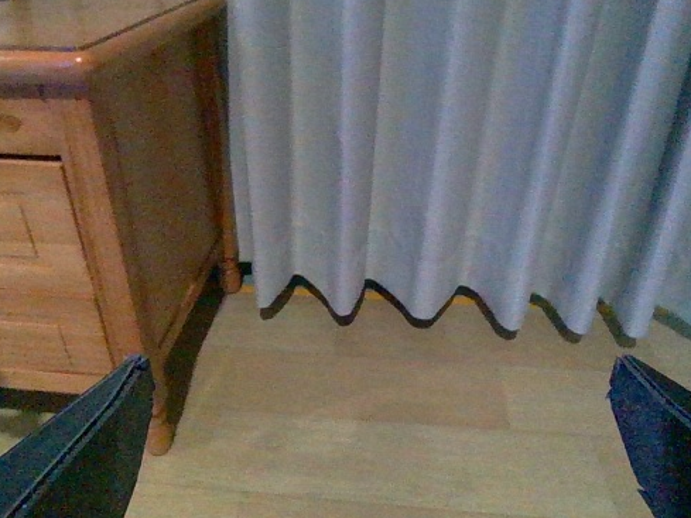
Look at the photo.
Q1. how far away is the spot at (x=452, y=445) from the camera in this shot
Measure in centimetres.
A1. 75.3 cm.

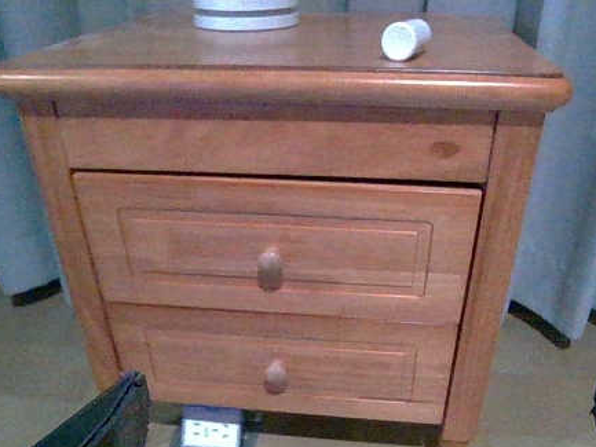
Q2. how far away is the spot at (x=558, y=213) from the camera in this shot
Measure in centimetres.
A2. 83.4 cm.

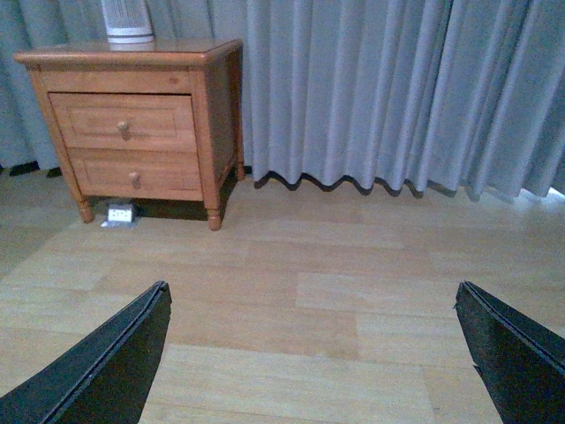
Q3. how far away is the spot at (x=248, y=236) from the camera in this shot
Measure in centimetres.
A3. 107.1 cm.

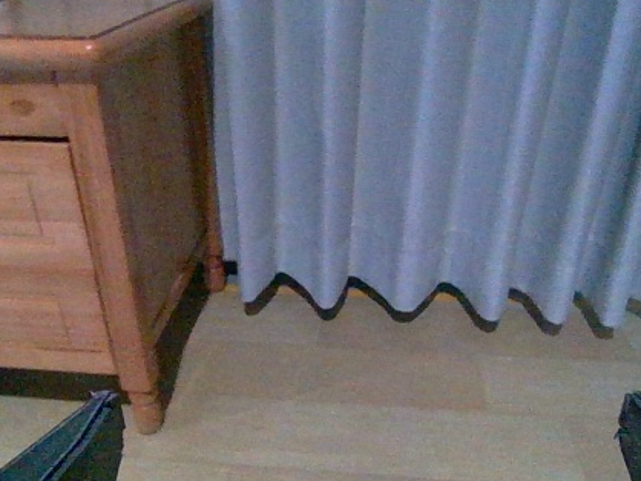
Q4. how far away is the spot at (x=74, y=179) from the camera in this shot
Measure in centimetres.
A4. 59.9 cm.

